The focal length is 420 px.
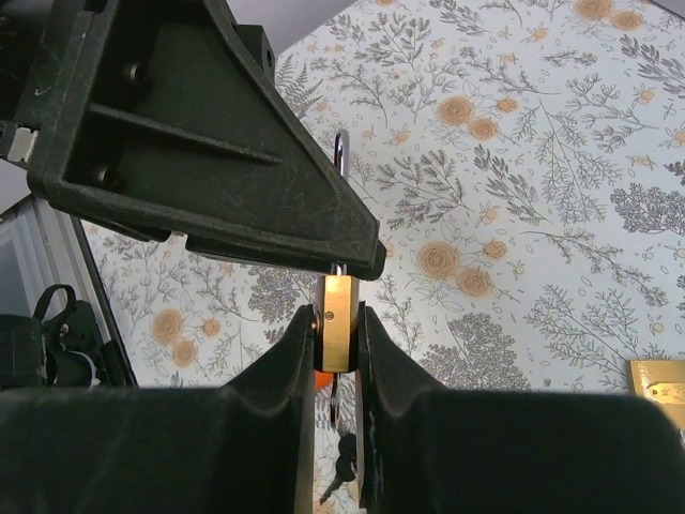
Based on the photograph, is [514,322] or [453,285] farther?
[453,285]

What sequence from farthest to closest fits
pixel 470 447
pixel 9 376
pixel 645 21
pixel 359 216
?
pixel 645 21
pixel 9 376
pixel 359 216
pixel 470 447

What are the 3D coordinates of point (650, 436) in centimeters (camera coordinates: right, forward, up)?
(2.4, 3.2, -1.3)

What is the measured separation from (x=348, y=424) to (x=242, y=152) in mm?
321

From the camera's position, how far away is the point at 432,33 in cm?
52.4

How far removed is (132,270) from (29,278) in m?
0.164

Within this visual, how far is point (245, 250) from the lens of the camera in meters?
0.153

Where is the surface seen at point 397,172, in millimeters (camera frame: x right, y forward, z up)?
(60, 463, 97)

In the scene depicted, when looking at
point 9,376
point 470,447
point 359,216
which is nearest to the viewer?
point 470,447

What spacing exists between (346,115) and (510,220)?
233 millimetres

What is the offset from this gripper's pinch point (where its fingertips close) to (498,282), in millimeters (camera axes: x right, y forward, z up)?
(147, 243, 0)

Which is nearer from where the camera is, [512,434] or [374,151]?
[512,434]

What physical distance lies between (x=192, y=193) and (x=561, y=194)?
390mm

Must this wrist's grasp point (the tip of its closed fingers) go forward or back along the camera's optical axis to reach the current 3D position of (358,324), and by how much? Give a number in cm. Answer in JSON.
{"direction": "back", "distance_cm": 2.6}

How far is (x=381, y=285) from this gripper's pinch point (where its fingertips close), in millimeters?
273

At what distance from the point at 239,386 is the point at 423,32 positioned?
0.561 meters

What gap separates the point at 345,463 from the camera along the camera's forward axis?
360mm

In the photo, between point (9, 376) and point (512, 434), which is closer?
point (512, 434)

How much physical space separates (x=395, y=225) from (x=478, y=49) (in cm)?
24.6

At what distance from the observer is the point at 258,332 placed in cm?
43.6

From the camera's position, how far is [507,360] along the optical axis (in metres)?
0.366

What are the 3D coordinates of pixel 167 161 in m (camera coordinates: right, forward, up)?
(-0.049, 0.117, 0.028)

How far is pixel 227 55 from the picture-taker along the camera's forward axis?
0.119m

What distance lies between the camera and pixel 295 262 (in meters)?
0.143

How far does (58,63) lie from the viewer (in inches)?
4.42

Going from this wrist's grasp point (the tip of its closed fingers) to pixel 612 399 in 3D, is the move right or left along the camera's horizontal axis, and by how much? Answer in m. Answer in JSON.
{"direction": "right", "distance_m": 0.023}

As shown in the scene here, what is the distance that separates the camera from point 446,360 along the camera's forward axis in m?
0.379
